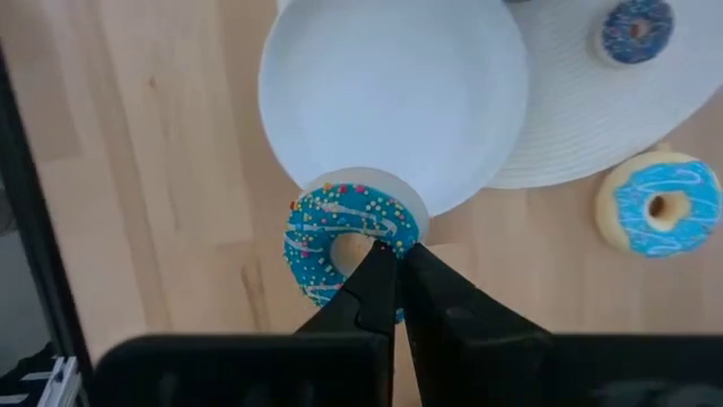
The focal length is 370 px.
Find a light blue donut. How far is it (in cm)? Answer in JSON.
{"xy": [689, 179], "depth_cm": 26.4}
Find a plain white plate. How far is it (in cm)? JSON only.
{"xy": [392, 77], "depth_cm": 28.5}
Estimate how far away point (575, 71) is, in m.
0.279
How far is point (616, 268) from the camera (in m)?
0.308
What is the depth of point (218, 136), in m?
0.306
